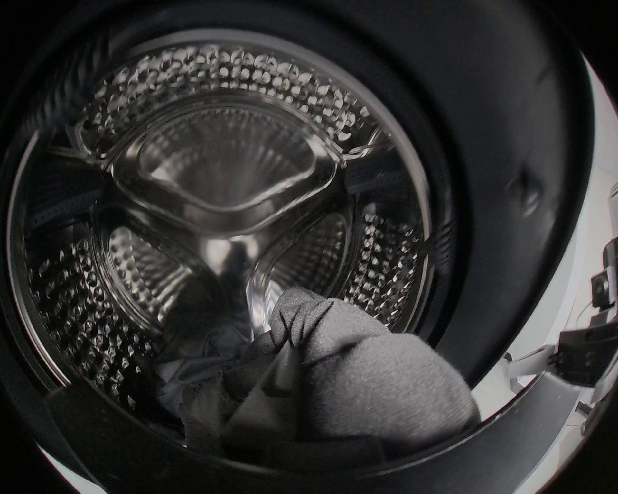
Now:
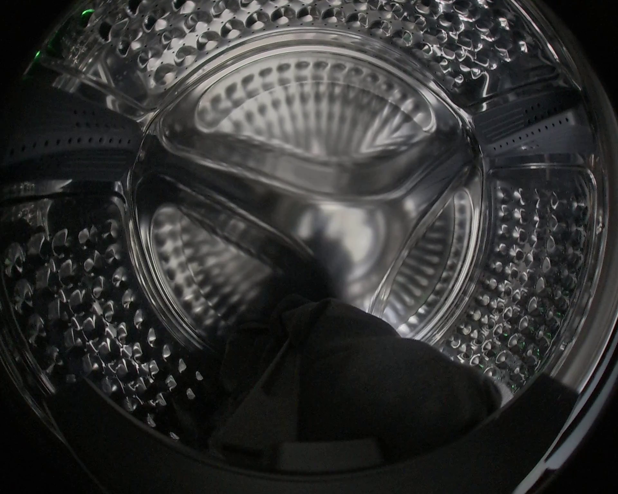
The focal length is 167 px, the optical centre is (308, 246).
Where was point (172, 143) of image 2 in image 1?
[123, 185]
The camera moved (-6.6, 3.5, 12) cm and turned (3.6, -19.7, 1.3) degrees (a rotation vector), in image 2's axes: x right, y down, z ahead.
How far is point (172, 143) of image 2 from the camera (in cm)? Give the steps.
In image 1: (123, 185)
Lens distortion: too large to triangulate
Depth ~ 12.6 cm
